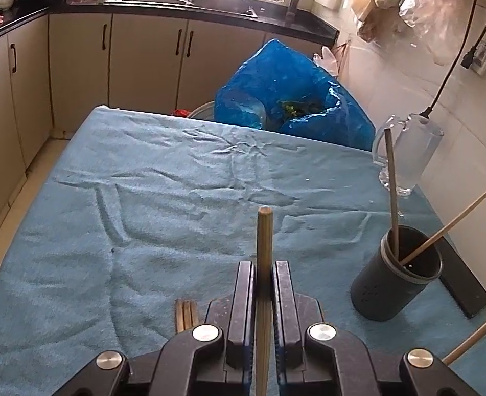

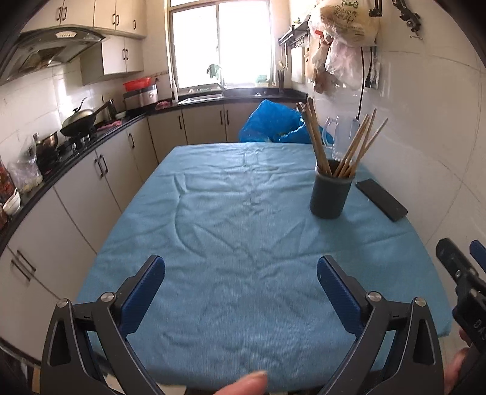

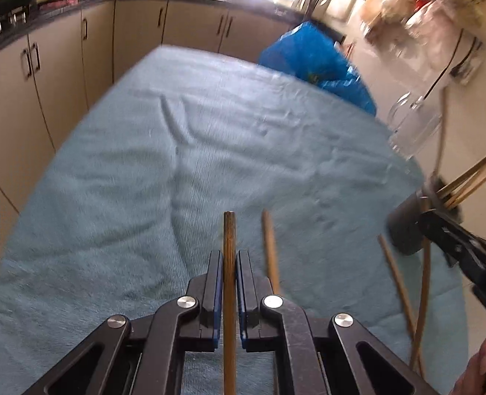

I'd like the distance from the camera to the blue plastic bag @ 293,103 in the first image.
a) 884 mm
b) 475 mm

a

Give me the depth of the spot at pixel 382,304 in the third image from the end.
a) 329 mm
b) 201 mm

a

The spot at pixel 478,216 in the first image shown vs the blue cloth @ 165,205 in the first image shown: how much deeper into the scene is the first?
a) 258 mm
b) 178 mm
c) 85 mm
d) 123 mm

d

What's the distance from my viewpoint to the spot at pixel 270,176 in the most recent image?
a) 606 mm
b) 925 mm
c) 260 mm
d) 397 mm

c

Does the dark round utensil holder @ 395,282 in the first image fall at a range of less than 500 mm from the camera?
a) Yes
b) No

a

